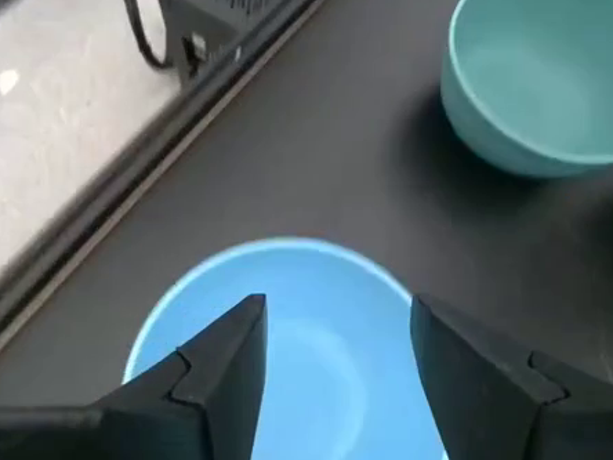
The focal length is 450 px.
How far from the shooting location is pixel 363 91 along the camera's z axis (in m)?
0.345

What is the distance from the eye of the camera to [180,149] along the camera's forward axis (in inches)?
12.11

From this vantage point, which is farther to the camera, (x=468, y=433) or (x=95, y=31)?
(x=95, y=31)

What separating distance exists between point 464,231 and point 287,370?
155 mm

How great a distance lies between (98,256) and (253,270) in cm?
11.6

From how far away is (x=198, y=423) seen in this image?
5.5cm

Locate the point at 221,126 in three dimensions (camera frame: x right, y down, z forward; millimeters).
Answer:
(-61, -74, 322)

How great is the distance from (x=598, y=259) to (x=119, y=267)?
0.328 m

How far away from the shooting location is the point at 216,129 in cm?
32.1

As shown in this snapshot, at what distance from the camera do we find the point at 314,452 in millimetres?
254

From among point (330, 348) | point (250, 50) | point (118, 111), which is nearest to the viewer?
point (330, 348)

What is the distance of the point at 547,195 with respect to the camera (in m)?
0.330

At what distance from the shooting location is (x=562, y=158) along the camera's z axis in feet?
0.851

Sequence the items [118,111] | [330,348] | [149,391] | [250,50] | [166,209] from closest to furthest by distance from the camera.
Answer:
[149,391] < [330,348] < [166,209] < [250,50] < [118,111]

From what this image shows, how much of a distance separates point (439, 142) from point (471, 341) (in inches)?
11.07

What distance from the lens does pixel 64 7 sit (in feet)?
4.350

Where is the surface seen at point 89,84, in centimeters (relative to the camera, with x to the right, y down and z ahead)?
(-61.3, -40.8, 125.0)

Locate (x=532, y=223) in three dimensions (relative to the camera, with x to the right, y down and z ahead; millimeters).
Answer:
(162, -5, 321)

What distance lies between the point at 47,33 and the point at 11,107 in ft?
0.837

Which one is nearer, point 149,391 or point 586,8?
point 149,391

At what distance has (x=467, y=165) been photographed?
33.2 centimetres

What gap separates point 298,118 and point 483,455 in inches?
11.30

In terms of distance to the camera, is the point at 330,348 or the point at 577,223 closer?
the point at 330,348
